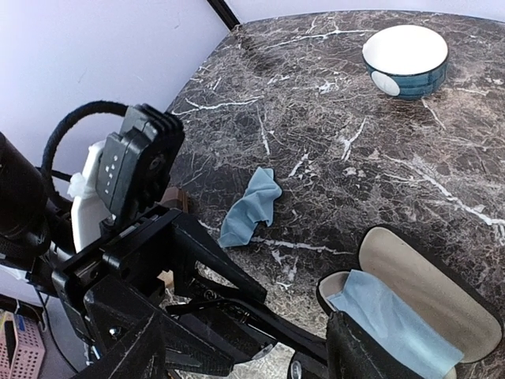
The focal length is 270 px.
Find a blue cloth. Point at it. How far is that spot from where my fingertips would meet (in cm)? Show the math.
Where the fingertips would meet: at (246, 327), depth ≈ 9.4 cm
Blue cloth: at (253, 208), depth ≈ 32.8 cm
Ahead = object depth - fingertip depth = 32.8 - 9.4 = 23.4 cm
Right of the fingertips ≈ 1.0 cm
Down from the fingertips ≈ -2.9 cm
Total distance = √(ahead² + right² + down²) = √(23.4² + 1.0² + (-2.9)²) = 23.6 cm
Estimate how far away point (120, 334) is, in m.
0.12
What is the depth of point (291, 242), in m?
0.30
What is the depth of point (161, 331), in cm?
9.1
